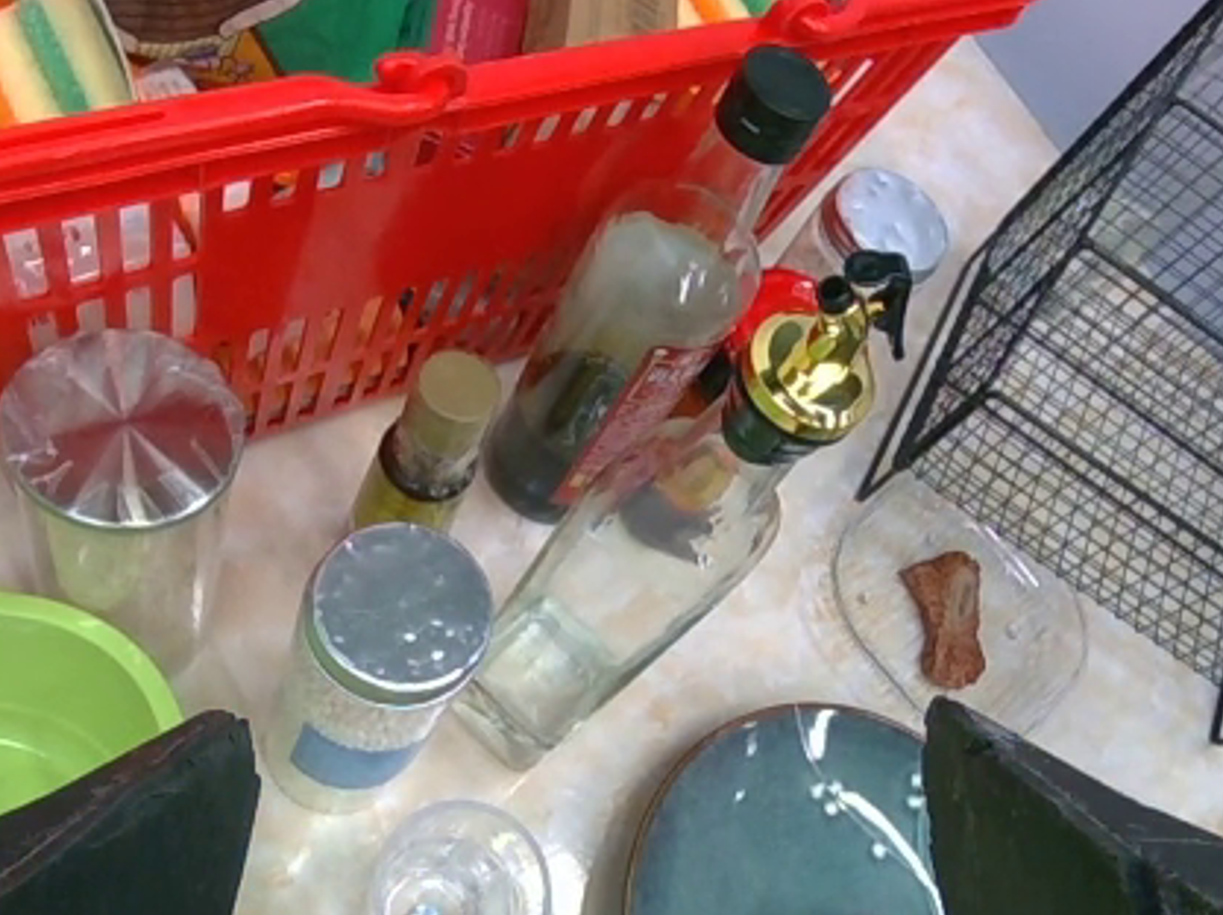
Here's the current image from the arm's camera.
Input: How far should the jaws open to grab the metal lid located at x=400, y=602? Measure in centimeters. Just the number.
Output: 5.7
